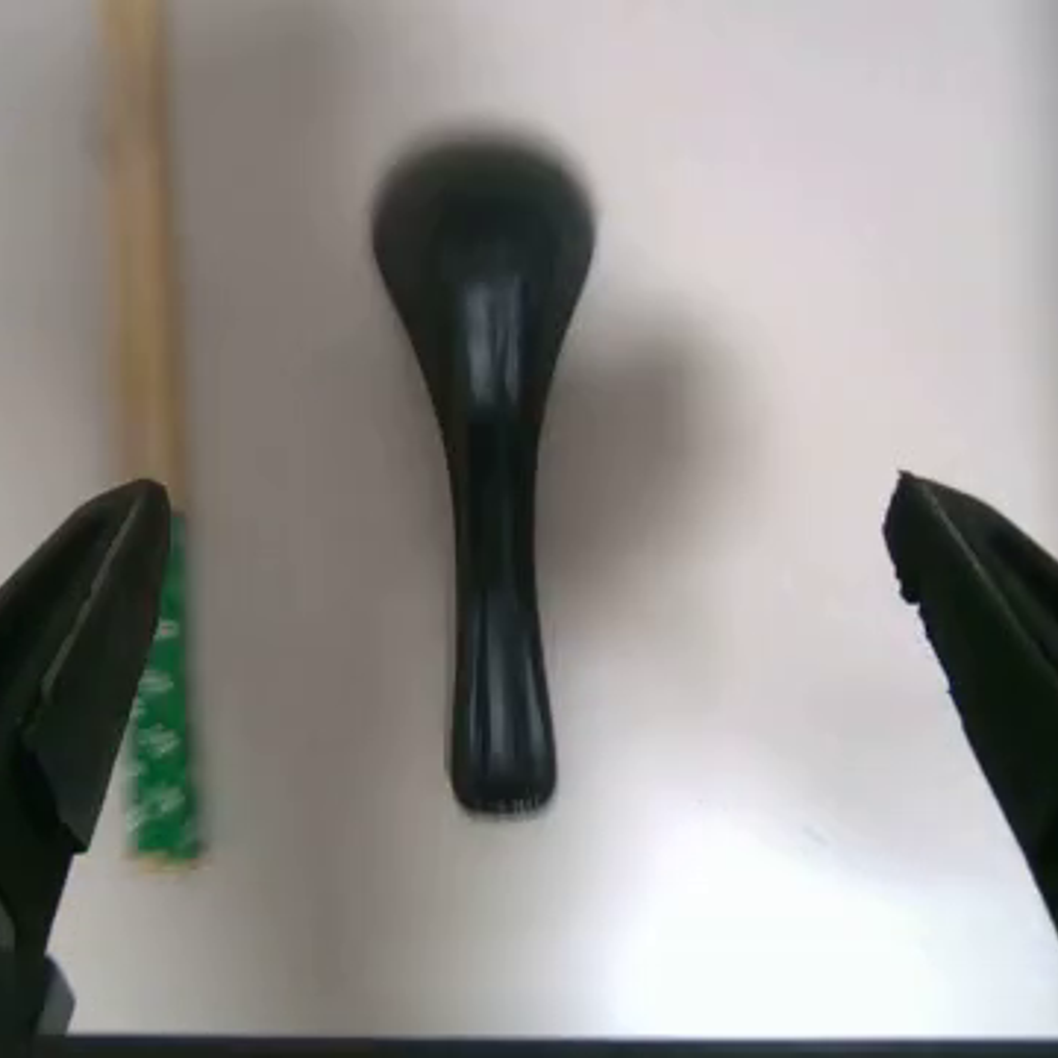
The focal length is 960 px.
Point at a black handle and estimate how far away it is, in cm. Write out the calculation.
Location: (483, 218)
Opposite edges: (484, 145), (484, 812)
Size in the image = 812 - 145 = 667 px
True size ≈ 13.9 cm
Distance = focal length · true size / size in the image = 960 · 13.9 / 667 = 20.0 cm
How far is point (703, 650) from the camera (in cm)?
20.7
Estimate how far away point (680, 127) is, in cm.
21.7
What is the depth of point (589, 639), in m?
0.207
